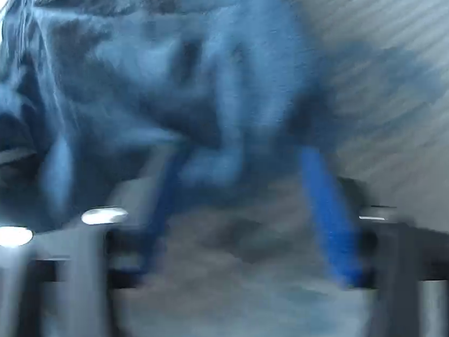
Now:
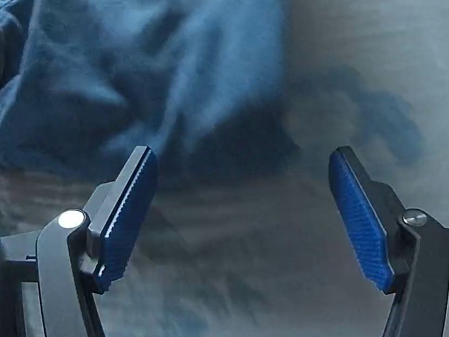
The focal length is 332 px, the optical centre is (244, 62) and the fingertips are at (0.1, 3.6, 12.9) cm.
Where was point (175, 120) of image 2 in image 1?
[239, 133]
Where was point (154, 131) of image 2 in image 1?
[218, 150]
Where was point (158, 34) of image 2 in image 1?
[186, 64]
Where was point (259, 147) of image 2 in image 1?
[322, 131]
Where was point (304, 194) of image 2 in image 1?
[364, 152]
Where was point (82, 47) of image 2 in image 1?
[115, 101]
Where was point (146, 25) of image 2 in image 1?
[170, 60]
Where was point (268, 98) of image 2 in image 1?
[319, 84]
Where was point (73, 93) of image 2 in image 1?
[128, 145]
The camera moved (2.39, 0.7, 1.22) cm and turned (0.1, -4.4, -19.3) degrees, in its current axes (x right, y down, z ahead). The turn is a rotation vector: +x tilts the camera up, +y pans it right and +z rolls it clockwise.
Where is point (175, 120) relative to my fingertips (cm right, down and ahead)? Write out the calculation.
Same point in image 1: (239, 133)
Lens distortion: small
With the camera's turn undone = (239, 133) rotated by (-0.1, 4.4, 19.3) degrees = (241, 132)
Shift in x = 241 - 175 = 66 px
Pixels from centre = 241 - 244 = -3 px
Depth = (focal length · move right - pixels from centre · move ahead) / shift = (332 · 2.39 - (-3) · 1.22) / 66 = (793.48 - (-3.66)) / 66 = 797.14 / 66 = 12.1 cm
Right of the camera = (x - centre x) · depth / focal length = (175 - 244) · 12.1 / 332 = -2.5 cm
Down from the camera = (y - centre y) · depth / focal length = (120 - 62) · 12.1 / 332 = 2.1 cm
From the fingertips = (right, down, depth) - fingertips = (-2.5, 2.1, 12.1) - (0.1, 3.6, 12.9) = (-2.6, -1.5, -0.8) cm
Between the fingers? maybe
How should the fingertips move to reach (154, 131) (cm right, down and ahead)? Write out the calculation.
Same point in image 1: (218, 150)
Lens distortion: small
With the camera's turn undone = (218, 150) rotated by (-0.1, 4.4, 19.3) degrees = (216, 141)
Shift in x = 216 - 154 = 62 px
Pixels from centre = 216 - 244 = -28 px
Depth = (focal length · move right - pixels from centre · move ahead) / shift = (332 · 2.39 - (-28) · 1.22) / 62 = (793.48 - (-34.16)) / 62 = 827.64 / 62 = 13.3 cm
Right of the camera ≈ -3.8 cm
Down from the camera ≈ 2.9 cm
From the fingertips = (right, down, depth) - fingertips = (-3.8, 2.9, 13.3) - (0.1, 3.6, 12.9) = (-3.9, -0.7, 0.4) cm
Between the fingers? maybe
